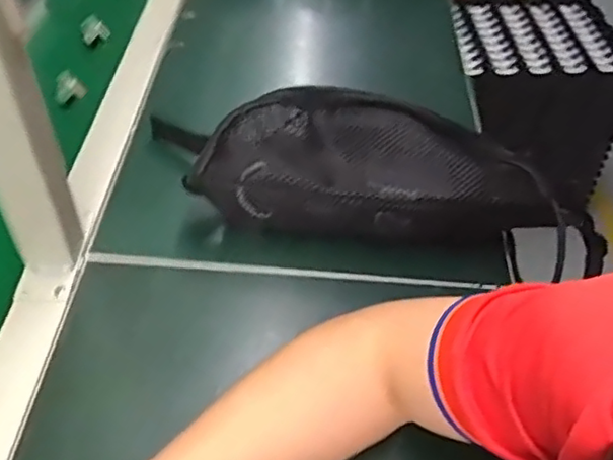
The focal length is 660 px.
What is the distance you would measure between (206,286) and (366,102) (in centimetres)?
19.9

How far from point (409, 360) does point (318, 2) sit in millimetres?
729

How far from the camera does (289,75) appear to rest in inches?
41.41

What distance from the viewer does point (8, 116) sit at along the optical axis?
421 millimetres

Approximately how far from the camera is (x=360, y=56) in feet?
3.349

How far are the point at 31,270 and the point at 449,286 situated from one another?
1.089 feet

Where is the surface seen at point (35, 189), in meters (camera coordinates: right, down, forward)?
(-0.190, -0.028, 0.465)

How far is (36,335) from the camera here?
0.476 meters

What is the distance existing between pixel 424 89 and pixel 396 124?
0.509m

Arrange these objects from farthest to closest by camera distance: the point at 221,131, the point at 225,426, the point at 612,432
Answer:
the point at 221,131 → the point at 225,426 → the point at 612,432

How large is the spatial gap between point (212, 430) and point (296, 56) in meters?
0.763

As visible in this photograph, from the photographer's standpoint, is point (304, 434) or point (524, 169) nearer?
point (304, 434)

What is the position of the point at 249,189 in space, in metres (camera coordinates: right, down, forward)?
(-0.046, -0.032, 0.535)

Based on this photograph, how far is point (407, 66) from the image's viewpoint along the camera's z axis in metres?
1.006

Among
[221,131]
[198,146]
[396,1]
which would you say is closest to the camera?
[221,131]

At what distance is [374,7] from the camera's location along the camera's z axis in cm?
103.0

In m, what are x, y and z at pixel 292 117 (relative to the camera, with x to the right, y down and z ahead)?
(-0.012, -0.094, 0.549)

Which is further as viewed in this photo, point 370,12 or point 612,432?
point 370,12

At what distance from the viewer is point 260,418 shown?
385 millimetres

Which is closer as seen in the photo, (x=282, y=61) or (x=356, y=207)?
(x=356, y=207)

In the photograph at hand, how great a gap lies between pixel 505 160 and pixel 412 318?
0.196 m

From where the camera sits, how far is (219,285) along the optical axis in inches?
20.77

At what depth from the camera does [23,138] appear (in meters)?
0.434
